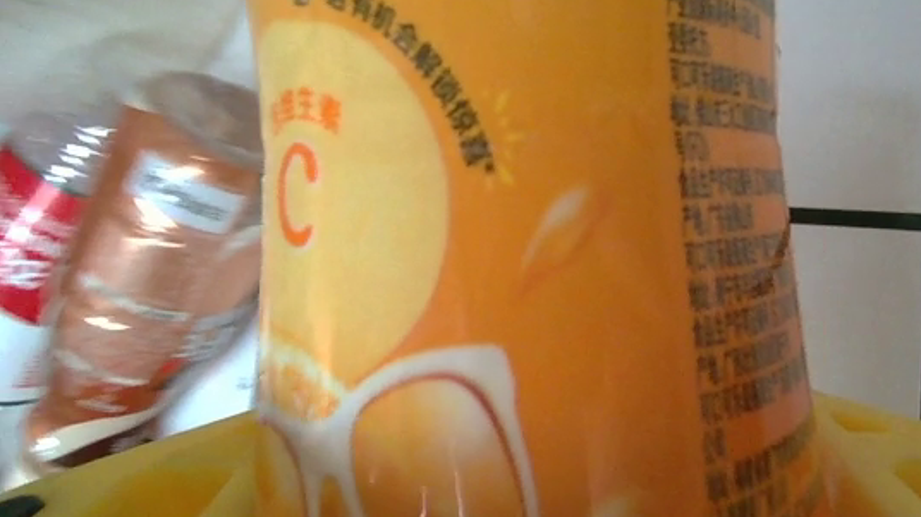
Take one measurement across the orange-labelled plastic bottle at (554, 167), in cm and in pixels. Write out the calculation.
Actual size ≈ 4.9 cm
Edges: (265, 183), (778, 155)
Apparent size = √((778 - 265)² + (183 - 155)²) = 514 px
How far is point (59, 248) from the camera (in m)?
0.23
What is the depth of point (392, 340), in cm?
5.3
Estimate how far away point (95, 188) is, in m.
0.20
